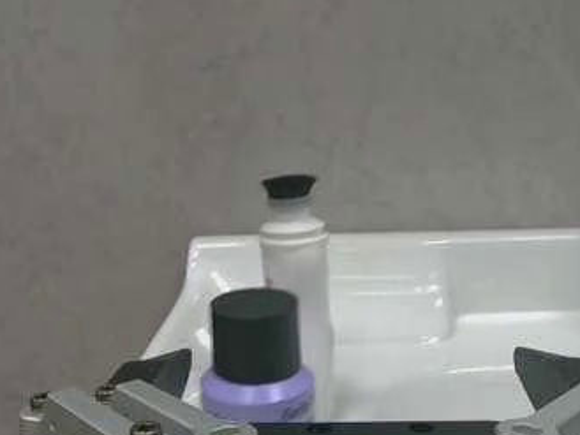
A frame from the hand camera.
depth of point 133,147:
604 mm
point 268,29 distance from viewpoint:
577 mm
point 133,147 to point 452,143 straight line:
273 mm
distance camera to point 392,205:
603 mm
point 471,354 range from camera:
541 mm
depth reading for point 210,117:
595 mm
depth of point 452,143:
589 mm
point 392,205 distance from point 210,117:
173 mm
